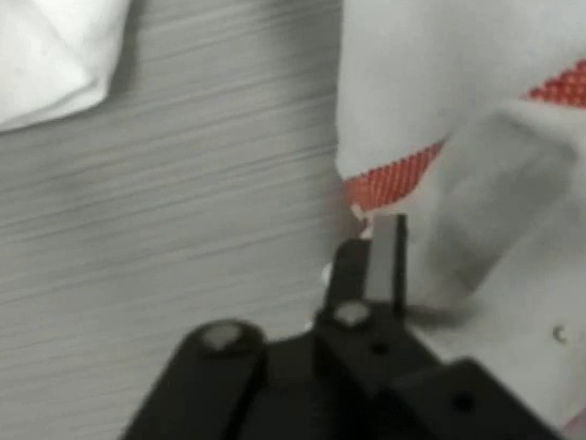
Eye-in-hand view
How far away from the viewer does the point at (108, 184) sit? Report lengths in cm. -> Roughly 22.5 cm.
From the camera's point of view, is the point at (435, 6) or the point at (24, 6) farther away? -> The point at (24, 6).
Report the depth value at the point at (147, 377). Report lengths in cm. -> Roughly 26.6 cm.
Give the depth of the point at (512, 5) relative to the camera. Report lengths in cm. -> Roughly 13.3 cm.
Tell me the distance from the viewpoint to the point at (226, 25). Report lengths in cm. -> Roughly 19.3 cm.
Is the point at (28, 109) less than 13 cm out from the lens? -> No.
